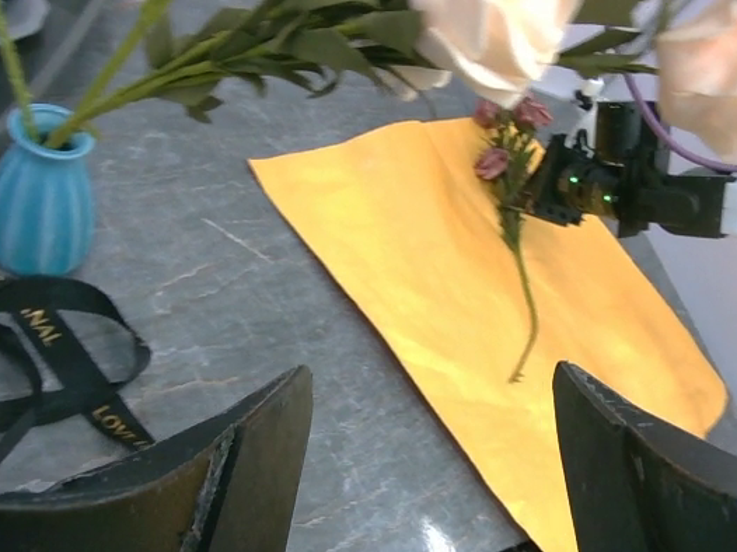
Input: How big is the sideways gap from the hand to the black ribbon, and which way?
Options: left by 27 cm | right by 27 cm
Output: left by 27 cm
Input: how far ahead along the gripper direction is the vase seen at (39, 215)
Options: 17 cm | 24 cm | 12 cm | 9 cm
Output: 17 cm
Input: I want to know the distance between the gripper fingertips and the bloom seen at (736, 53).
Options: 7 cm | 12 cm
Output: 12 cm
